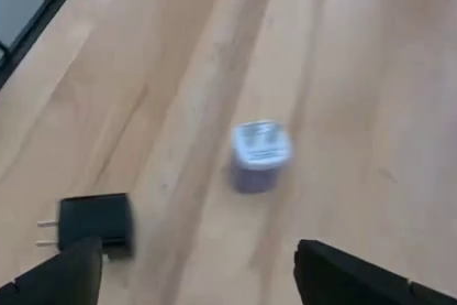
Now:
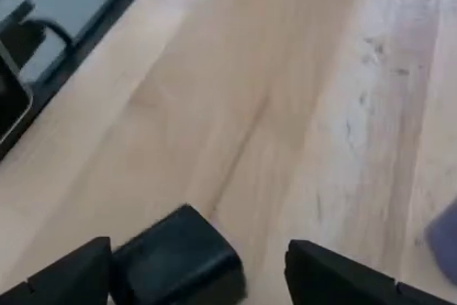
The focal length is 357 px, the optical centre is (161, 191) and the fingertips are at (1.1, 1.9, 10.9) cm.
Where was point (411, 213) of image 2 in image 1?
[222, 153]
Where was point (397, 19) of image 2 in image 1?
[234, 30]
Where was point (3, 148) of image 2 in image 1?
out of view
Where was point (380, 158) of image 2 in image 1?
[209, 124]
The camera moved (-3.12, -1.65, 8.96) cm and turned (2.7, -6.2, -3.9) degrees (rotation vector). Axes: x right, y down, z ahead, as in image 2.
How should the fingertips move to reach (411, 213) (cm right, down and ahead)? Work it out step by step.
Match in image 1: (222, 153)
Lens distortion: small
Corrected for the turn = (222, 153) rotated by (-2.7, 6.2, 3.9) degrees = (264, 175)
Shift in x = 264 - 411 = -147 px
Pixels from centre = 264 - 161 = 103 px
Depth = (focal length * move right - pixels from centre * move ahead) / shift = (357 * (-3.12) - 103 * 8.96) / (-147) = (-1113.84 - 922.88) / (-147) = -2036.72 / (-147) = 13.9 cm
Right of the camera = (x - centre x) * depth / focal length = (411 - 161) * 13.9 / 357 = 9.7 cm
Down from the camera = (y - centre y) * depth / focal length = (213 - 191) * 13.9 / 357 = 0.9 cm
From the fingertips = (right, down, depth) - fingertips = (9.7, 0.9, 13.9) - (1.1, 1.9, 10.9) = (8.6, -1.0, 3.0) cm
Between the fingers? no
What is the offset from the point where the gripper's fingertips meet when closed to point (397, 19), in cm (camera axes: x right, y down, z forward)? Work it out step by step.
Match in image 1: (234, 30)
Lens distortion: small
Corrected for the turn = (234, 30) rotated by (-2.7, 6.2, 3.9) degrees = (284, 52)
Shift in x = 284 - 397 = -113 px
Pixels from centre = 284 - 161 = 123 px
Depth = (focal length * move right - pixels from centre * move ahead) / shift = (357 * (-3.12) - 123 * 8.96) / (-113) = (-1113.84 - 1102.08) / (-113) = -2215.92 / (-113) = 19.6 cm
Right of the camera ≈ 13.1 cm
Down from the camera ≈ -9.6 cm
From the fingertips = (right, down, depth) - fingertips = (13.1, -9.6, 19.6) - (1.1, 1.9, 10.9) = (12.0, -11.5, 8.7) cm
Between the fingers? no
